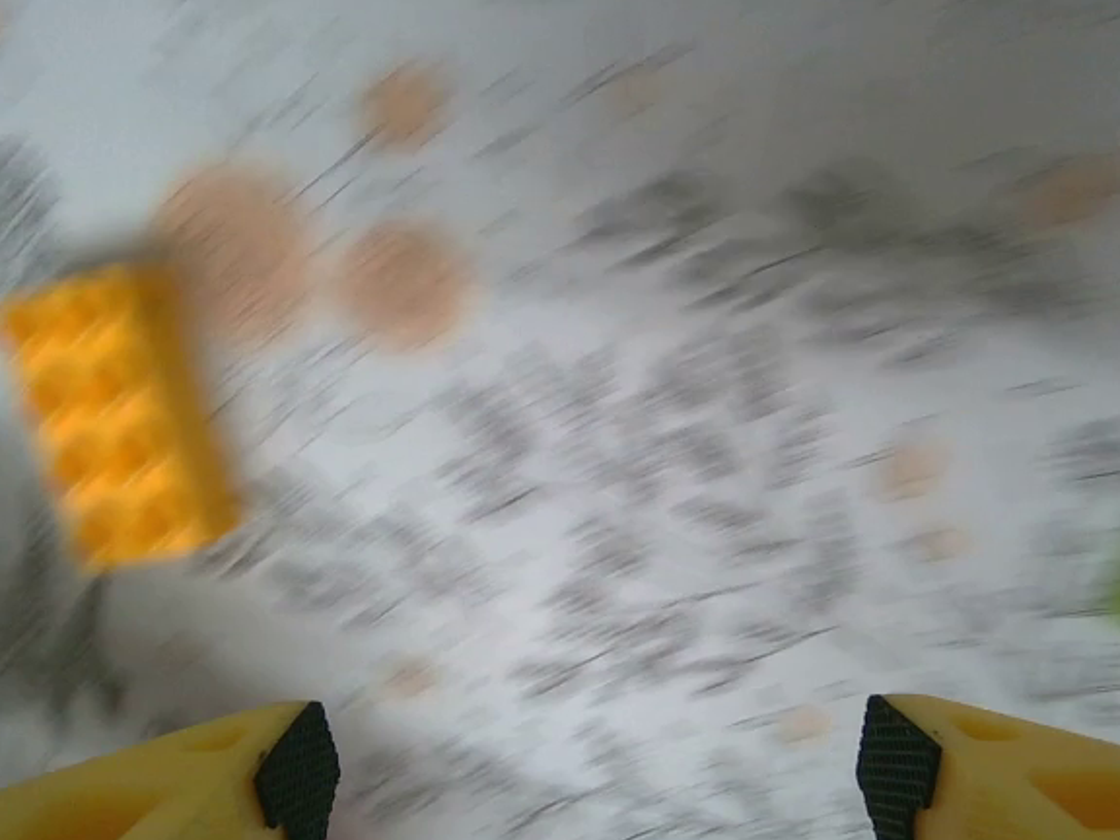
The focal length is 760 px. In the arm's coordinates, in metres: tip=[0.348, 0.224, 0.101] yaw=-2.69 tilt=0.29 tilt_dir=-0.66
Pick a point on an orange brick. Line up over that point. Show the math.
Orange brick: pixel (117, 417)
Going straight down, the gripper lands at: (642, 532)
Error right in the image ≈ -0.113 m
Error up in the image ≈ 0.030 m
Image right, in the arm's axes = (cos(yaw), sin(yaw)) = (cos(-2.69), sin(-2.69)) = (-0.900, -0.436)
Image up, in the arm's axes = (-sin(yaw), cos(yaw)) = (0.436, -0.900)
Move = error right · image right + error up · image up = -0.113 · (-0.900, -0.436) + 0.030 · (0.436, -0.900) = (0.115, 0.022) m
New position = tip + move = (0.348, 0.224) + (0.115, 0.022) = (0.463, 0.246) m
Distance to move = √(0.115² + 0.022²) = 0.117 m
Lined up to begin with (within 0.02 m)? 0.117 ≥ 0.02, so no
